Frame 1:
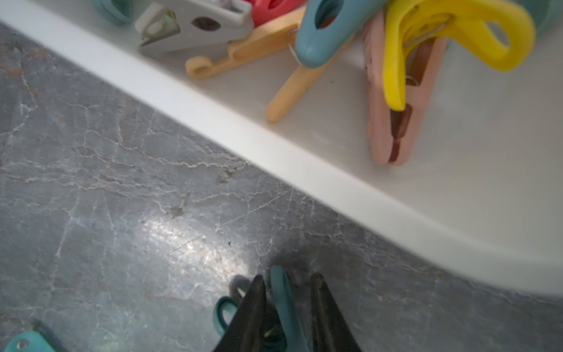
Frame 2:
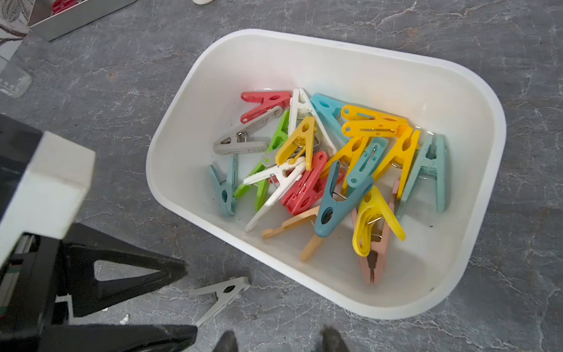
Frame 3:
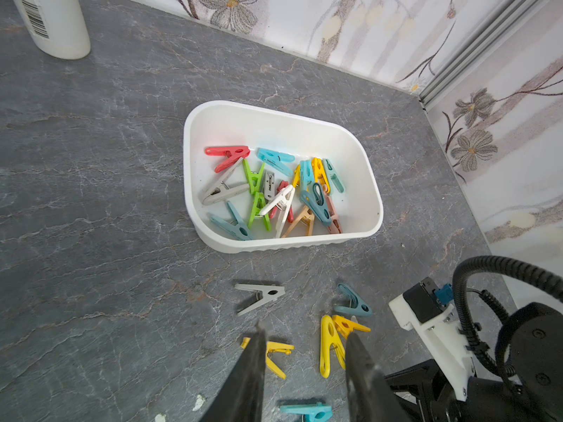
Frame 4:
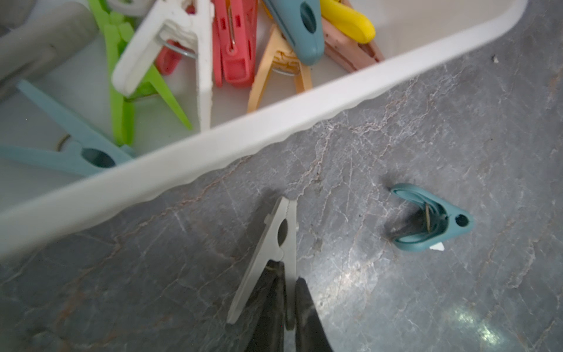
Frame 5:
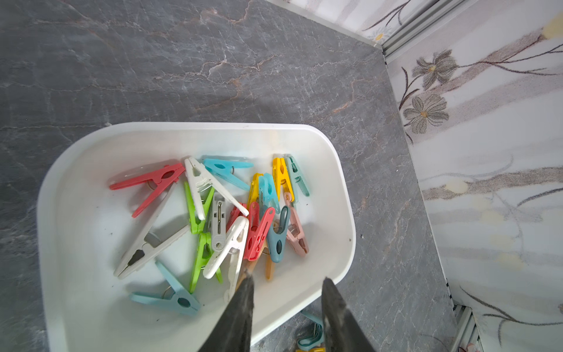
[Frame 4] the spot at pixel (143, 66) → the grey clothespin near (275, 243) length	0.087 metres
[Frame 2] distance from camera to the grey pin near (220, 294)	0.248 metres
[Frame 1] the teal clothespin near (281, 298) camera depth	0.093 metres
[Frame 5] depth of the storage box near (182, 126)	0.144 metres
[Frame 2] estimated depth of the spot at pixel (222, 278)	0.253 metres
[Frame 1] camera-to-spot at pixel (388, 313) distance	0.097 metres
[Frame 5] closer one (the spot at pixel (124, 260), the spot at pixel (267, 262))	the spot at pixel (124, 260)
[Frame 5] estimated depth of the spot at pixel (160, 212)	0.170 metres
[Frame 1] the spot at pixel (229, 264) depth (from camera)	0.103 metres
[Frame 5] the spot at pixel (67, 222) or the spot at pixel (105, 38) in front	the spot at pixel (67, 222)
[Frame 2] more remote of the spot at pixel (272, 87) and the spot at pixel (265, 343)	the spot at pixel (272, 87)
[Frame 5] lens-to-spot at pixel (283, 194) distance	0.254 metres
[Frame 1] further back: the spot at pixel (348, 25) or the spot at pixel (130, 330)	the spot at pixel (130, 330)
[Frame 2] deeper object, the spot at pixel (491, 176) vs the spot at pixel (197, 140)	the spot at pixel (197, 140)
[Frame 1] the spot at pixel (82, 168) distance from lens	0.109 metres
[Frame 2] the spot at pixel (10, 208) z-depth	0.098 metres
